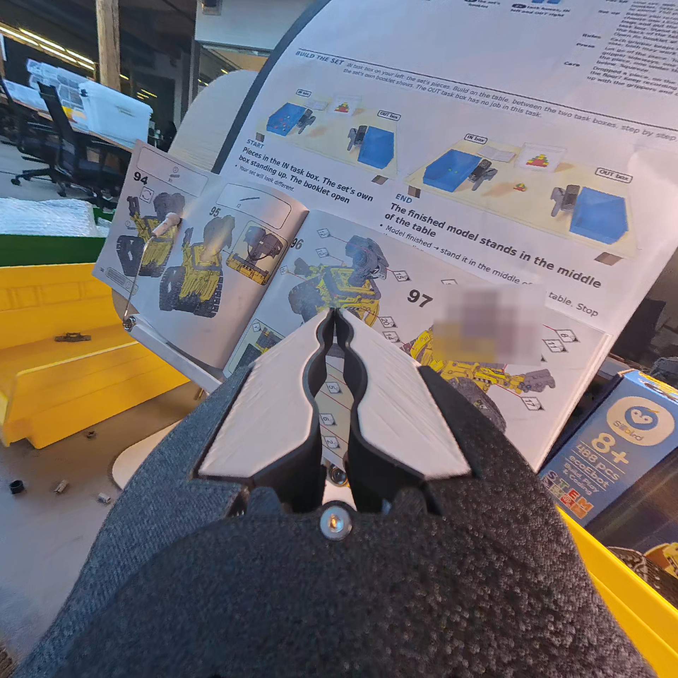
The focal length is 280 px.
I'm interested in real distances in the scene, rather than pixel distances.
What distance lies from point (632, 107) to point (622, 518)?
0.352 meters

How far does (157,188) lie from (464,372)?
0.280 metres

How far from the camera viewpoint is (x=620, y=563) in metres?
0.233

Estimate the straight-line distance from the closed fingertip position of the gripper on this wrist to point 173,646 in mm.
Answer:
129

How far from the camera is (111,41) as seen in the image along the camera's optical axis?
12.470ft

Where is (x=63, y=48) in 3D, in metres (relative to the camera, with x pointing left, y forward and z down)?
(4.347, 4.486, -4.586)

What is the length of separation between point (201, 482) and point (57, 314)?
0.495 metres

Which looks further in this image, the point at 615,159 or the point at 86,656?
the point at 615,159

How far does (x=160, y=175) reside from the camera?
0.241 meters

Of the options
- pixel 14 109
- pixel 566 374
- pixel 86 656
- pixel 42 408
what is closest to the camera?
pixel 86 656

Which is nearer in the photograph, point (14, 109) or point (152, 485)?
point (152, 485)

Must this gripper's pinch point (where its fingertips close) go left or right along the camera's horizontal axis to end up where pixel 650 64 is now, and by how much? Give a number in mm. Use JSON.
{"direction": "right", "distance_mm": 173}

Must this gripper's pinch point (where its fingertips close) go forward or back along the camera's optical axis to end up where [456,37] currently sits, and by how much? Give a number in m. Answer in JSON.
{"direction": "forward", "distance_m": 0.041}

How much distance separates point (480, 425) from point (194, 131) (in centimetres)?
30.6

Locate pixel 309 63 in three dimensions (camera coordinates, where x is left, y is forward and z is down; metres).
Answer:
(0.023, 0.215, -0.209)

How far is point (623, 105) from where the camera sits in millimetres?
154

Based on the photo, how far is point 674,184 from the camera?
0.139m

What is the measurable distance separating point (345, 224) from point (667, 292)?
11.896ft

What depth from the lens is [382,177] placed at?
18.3 centimetres

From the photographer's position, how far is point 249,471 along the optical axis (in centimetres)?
6.4

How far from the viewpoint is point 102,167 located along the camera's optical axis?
2.613 m

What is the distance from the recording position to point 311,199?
0.197 metres

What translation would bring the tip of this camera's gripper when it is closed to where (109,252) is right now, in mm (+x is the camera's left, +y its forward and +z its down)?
(207, 104, -64)

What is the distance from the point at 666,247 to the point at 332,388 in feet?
0.580

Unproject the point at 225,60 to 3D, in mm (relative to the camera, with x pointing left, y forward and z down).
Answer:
(1842, 4615, -4523)

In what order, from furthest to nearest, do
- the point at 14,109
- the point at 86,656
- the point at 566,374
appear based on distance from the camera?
the point at 14,109, the point at 566,374, the point at 86,656

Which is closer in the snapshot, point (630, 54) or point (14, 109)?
point (630, 54)
